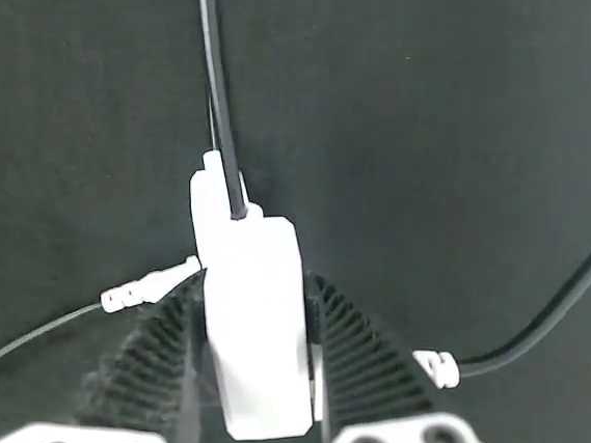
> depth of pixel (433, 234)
22.8 cm from the camera.
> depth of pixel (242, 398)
12.4 cm from the camera.
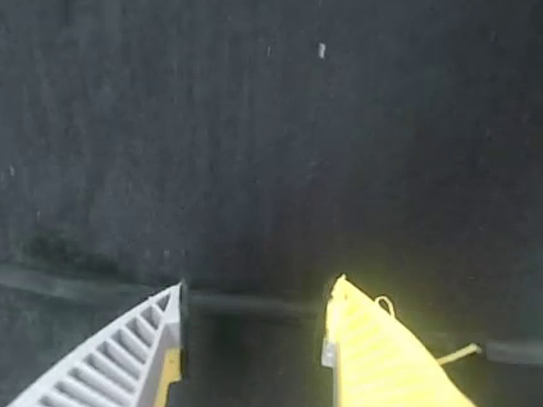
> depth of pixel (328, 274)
13.6 cm from the camera.
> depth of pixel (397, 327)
10.4 cm from the camera.
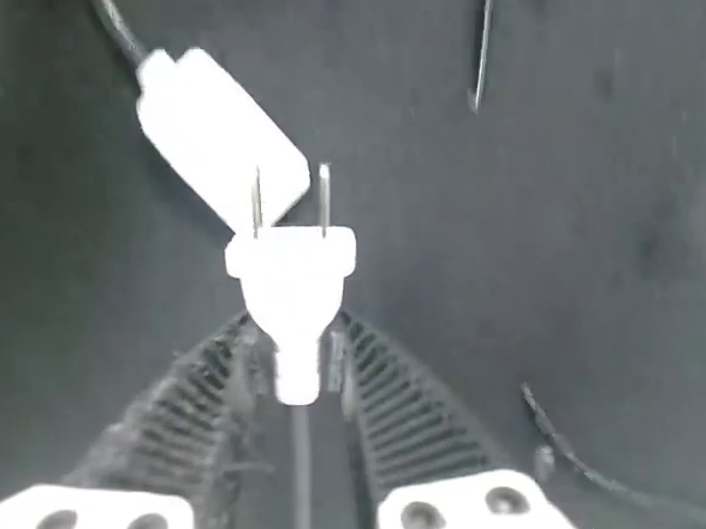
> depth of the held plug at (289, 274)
11.2 cm from the camera.
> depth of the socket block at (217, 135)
16.7 cm from the camera.
